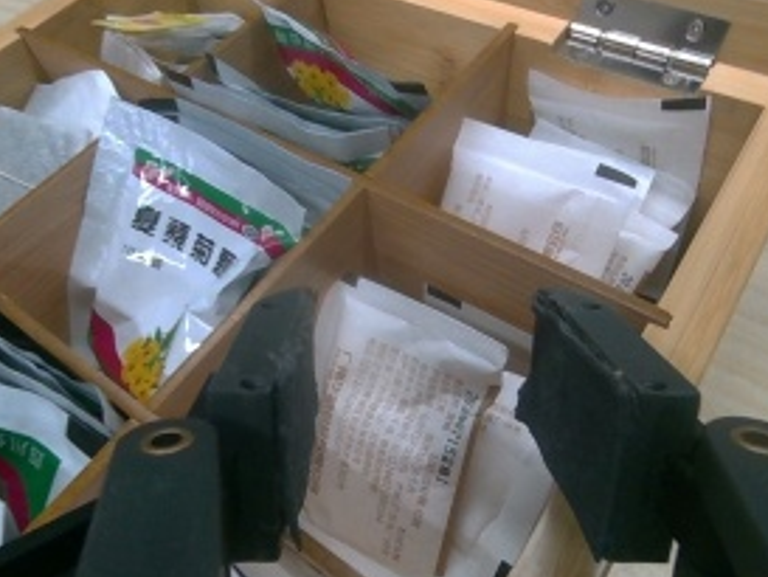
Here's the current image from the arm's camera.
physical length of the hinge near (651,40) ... 3.7 cm
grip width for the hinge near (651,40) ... 2.0 cm
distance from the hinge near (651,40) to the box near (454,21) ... 5.4 cm
